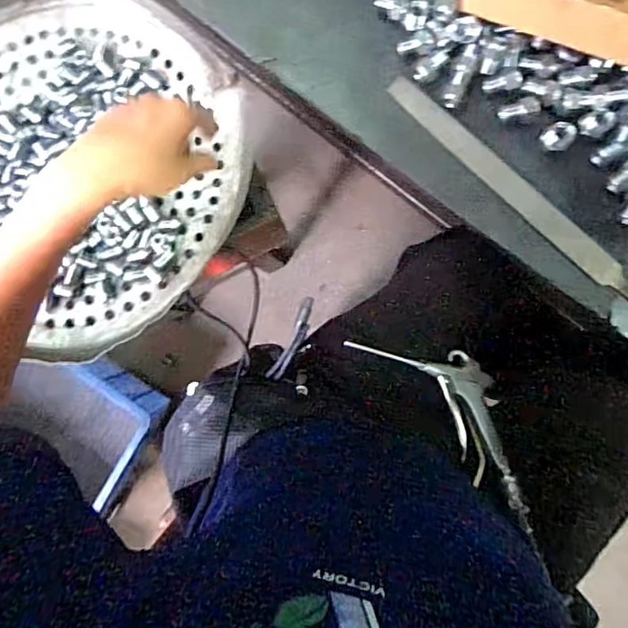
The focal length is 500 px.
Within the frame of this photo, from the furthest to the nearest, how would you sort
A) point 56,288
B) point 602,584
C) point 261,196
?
1. point 602,584
2. point 261,196
3. point 56,288

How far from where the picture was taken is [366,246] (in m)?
1.031

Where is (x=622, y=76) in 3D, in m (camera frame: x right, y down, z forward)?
(0.264, -0.204, 0.403)

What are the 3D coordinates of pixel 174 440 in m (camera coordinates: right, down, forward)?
(-0.152, 0.129, 0.572)

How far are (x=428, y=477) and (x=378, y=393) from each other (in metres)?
0.095

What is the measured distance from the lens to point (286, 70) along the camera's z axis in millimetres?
448

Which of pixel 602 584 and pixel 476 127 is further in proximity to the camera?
pixel 602 584

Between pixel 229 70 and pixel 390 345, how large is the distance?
348 millimetres

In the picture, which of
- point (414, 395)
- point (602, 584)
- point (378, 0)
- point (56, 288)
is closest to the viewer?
point (378, 0)

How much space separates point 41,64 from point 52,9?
2.39 inches

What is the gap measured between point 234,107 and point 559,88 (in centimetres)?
30.1

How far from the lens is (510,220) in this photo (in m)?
0.437

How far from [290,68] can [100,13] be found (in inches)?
9.36

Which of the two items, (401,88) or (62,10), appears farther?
(62,10)

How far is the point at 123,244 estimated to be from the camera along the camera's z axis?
499 mm

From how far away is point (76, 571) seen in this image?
1.198 feet

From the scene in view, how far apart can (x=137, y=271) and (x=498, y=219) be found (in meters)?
0.346

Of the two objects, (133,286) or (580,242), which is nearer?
(580,242)

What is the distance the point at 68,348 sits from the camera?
0.510 meters

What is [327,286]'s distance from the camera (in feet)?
3.399

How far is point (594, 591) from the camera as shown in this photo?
1130 millimetres

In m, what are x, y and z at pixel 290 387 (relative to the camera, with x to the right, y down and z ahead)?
(-0.026, 0.072, 0.557)

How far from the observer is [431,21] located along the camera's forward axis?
41.2 centimetres
